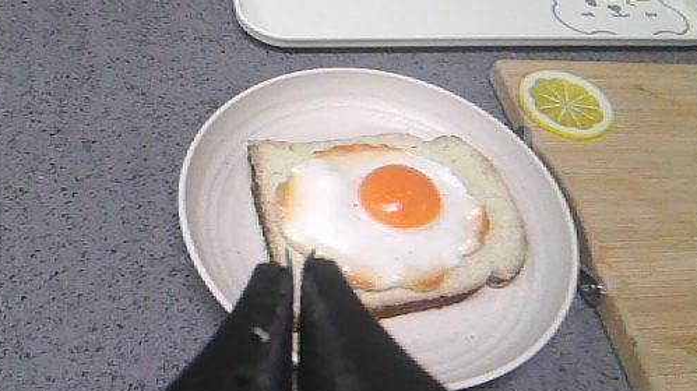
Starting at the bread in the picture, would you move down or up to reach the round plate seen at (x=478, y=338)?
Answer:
down
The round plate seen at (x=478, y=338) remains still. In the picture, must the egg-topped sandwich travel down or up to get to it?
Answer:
down
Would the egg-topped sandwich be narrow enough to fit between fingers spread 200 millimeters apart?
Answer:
yes
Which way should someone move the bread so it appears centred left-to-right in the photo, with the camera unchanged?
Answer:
left
